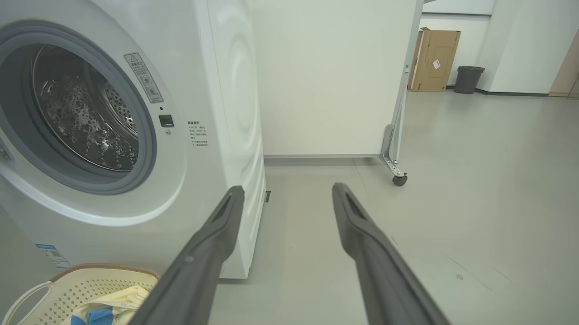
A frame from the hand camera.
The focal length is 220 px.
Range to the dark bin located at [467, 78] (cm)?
253.5 cm
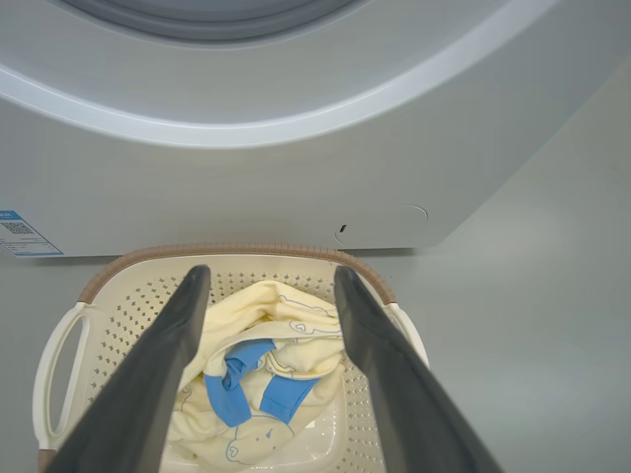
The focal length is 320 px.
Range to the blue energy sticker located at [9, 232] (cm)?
31.6 cm
